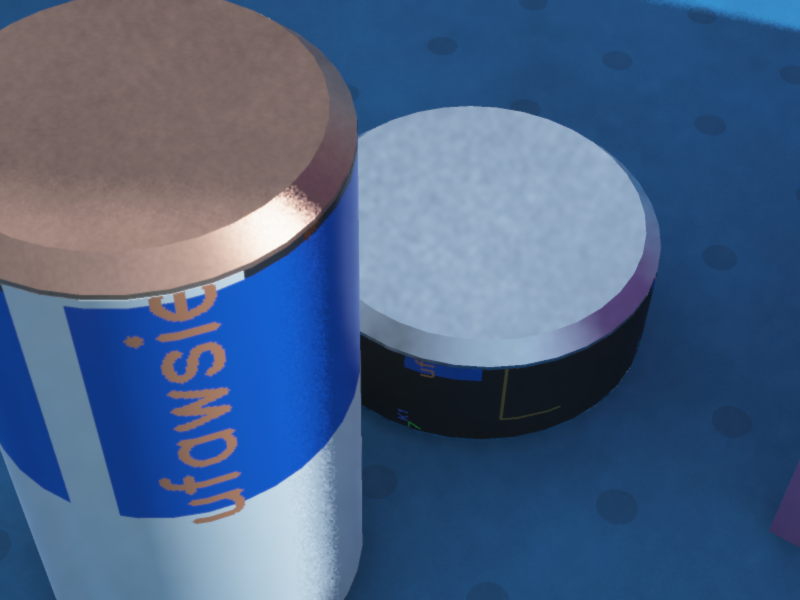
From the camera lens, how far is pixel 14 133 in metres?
0.181

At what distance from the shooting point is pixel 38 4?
0.407m

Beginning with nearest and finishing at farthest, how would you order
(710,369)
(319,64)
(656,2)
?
(319,64) → (710,369) → (656,2)

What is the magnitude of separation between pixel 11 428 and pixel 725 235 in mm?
208

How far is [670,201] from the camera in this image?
0.351 metres

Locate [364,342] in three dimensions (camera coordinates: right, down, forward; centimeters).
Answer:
(-0.8, 0.9, 27.9)

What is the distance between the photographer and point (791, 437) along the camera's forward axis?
299 millimetres

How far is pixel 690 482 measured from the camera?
0.290m

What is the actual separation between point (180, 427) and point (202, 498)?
0.064 feet

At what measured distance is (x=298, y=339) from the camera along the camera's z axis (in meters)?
0.190

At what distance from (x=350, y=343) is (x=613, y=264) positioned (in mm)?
95

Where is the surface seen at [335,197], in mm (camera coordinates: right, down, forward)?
(-9, -14, 180)

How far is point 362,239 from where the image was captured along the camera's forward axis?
11.43 inches

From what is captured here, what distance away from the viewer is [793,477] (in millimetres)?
265

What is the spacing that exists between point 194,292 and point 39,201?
25 millimetres

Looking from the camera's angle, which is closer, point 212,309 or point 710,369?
point 212,309

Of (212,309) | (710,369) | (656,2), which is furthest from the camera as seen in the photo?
(656,2)

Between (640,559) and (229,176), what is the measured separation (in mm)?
145

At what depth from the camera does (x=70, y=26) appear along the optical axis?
198mm

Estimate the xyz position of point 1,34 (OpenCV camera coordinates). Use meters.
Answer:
(-0.061, -0.041, 0.197)

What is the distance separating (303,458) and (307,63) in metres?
0.065

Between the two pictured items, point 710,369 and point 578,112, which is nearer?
point 710,369
